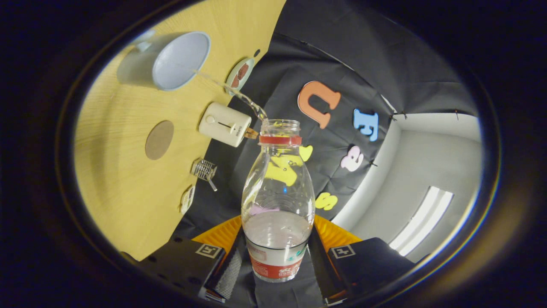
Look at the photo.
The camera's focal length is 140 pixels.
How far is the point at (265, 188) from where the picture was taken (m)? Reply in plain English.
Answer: Roughly 0.09 meters.
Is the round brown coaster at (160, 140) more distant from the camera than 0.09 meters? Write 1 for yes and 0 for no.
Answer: 1
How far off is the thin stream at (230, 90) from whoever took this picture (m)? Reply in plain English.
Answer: Roughly 0.48 meters from the viewpoint.
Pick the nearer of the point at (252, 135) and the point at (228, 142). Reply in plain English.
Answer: The point at (228, 142) sits closer.
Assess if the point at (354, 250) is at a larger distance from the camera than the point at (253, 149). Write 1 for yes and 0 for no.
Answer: 0
